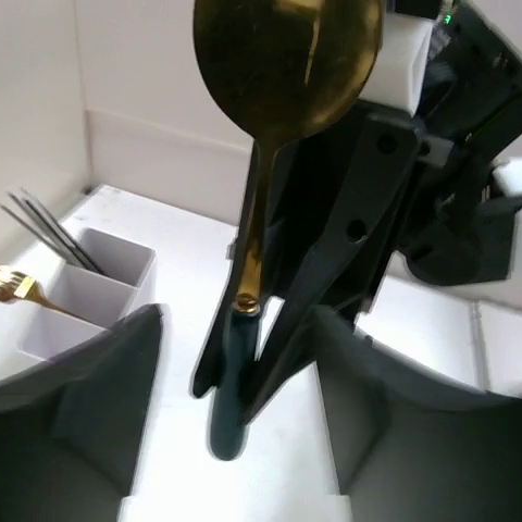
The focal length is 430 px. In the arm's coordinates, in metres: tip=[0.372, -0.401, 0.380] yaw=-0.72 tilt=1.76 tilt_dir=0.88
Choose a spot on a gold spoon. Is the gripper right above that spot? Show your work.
Gold spoon: at (286, 64)
Where the gripper would land: (233, 313)
Error right in the picture ≈ 0.004 m
Error up in the picture ≈ 0.013 m
Picture right, in the arm's axes = (cos(yaw), sin(yaw)) = (cos(-0.72), sin(-0.72)) = (0.752, -0.659)
Picture up, in the arm's axes = (-sin(yaw), cos(yaw)) = (0.659, 0.752)
Move = error right * picture right + error up * picture up = 0.004 * (0.752, -0.659) + 0.013 * (0.659, 0.752) = (0.012, 0.007) m
New position = tip + move = (0.372, -0.401) + (0.012, 0.007) = (0.384, -0.394) m
Distance to move = sqrt(0.012^2 + 0.007^2) = 0.014 m
Lined up (within 0.02 m)? 0.014 < 0.02, so yes
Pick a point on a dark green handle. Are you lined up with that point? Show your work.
Dark green handle: at (228, 430)
Where the gripper would land: (233, 313)
Error right in the picture ≈ 0.005 m
Error up in the picture ≈ -0.017 m
Picture right, in the arm's axes = (cos(yaw), sin(yaw)) = (cos(-0.72), sin(-0.72)) = (0.752, -0.659)
Picture up, in the arm's axes = (-sin(yaw), cos(yaw)) = (0.659, 0.752)
Move = error right * picture right + error up * picture up = 0.005 * (0.752, -0.659) + (-0.017) * (0.659, 0.752) = (-0.007, -0.016) m
New position = tip + move = (0.372, -0.401) + (-0.007, -0.016) = (0.365, -0.417) m
Distance to move = sqrt((-0.007)^2 + (-0.016)^2) = 0.017 m
Lined up (within 0.02 m)? 0.017 < 0.02, so yes
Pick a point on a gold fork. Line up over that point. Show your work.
Gold fork: at (1, 282)
Where the gripper would land: (233, 313)
Error right in the picture ≈ -0.216 m
Error up in the picture ≈ 0.214 m
Picture right, in the arm's axes = (cos(yaw), sin(yaw)) = (cos(-0.72), sin(-0.72)) = (0.752, -0.659)
Picture up, in the arm's axes = (-sin(yaw), cos(yaw)) = (0.659, 0.752)
Move = error right * picture right + error up * picture up = -0.216 * (0.752, -0.659) + 0.214 * (0.659, 0.752) = (-0.021, 0.303) m
New position = tip + move = (0.372, -0.401) + (-0.021, 0.303) = (0.351, -0.098) m
Distance to move = sqrt((-0.021)^2 + 0.303^2) = 0.304 m
Lined up before moving (within 0.02 m)? 0.304 >= 0.02, so no
